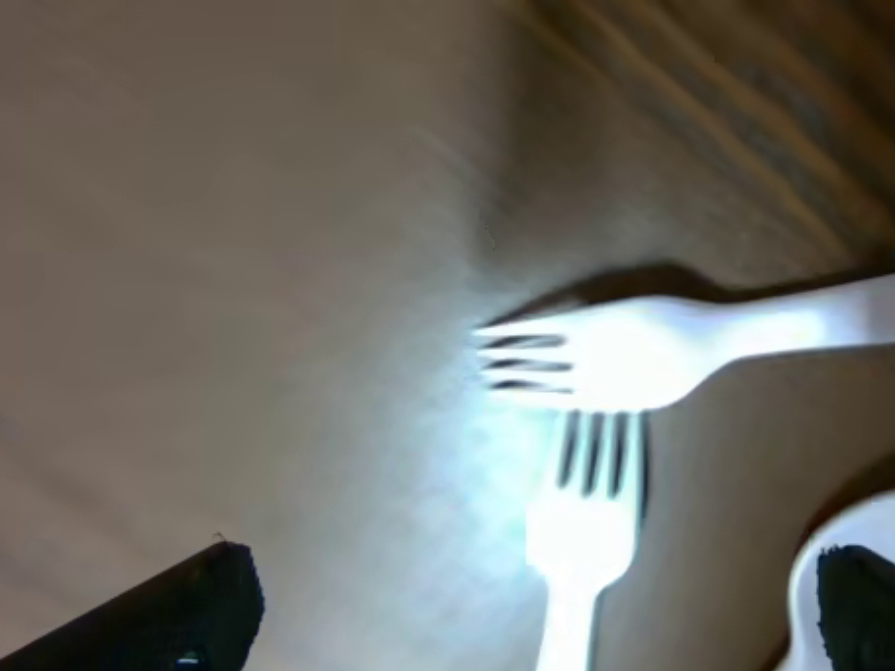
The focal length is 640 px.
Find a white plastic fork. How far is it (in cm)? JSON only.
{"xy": [585, 511], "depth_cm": 16.0}
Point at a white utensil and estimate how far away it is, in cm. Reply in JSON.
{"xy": [629, 354], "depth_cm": 14.2}
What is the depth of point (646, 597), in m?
0.17
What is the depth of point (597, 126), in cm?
13.1
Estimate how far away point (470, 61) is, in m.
0.13
